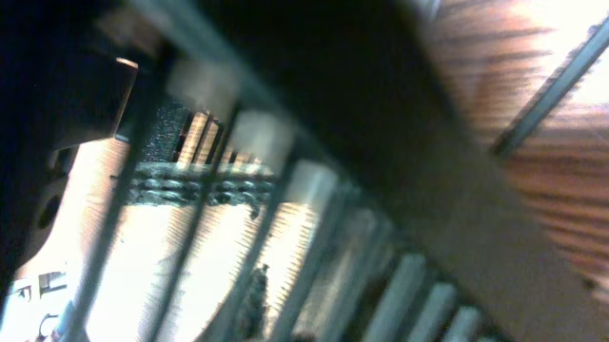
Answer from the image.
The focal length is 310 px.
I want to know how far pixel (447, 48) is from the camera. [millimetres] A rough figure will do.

90

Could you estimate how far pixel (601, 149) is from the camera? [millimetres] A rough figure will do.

68

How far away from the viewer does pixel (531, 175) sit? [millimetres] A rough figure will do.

77

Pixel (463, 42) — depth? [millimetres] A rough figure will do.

87

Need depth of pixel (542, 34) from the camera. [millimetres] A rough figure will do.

74

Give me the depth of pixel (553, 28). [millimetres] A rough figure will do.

73

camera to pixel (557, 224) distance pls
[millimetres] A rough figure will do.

74

